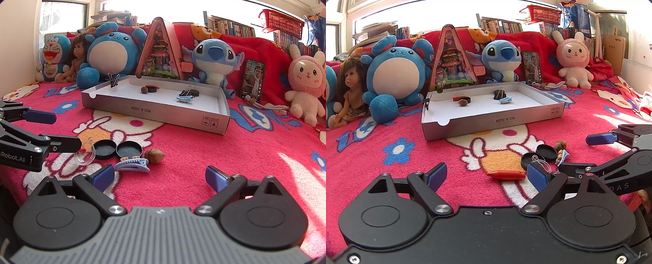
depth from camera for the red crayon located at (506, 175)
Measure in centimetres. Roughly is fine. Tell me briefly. In this image, the depth of the red crayon located at (506, 175) is roughly 17 centimeters.
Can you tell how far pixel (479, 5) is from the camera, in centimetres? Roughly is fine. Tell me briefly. Along the camera's viewing axis, pixel (479, 5) is 61 centimeters out.
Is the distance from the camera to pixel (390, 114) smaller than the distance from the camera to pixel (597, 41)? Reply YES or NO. YES
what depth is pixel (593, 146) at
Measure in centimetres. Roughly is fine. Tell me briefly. Pixel (593, 146) appears at a camera distance of 22 centimeters.
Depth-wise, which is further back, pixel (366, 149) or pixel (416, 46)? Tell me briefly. In this photo, of pixel (366, 149) and pixel (416, 46), the more distant one is pixel (416, 46).
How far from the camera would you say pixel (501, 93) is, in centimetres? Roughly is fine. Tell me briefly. Pixel (501, 93) sits 43 centimeters from the camera.
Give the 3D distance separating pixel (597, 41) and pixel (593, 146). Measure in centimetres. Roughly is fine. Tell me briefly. The Euclidean distance from pixel (597, 41) to pixel (593, 146) measures 77 centimeters.
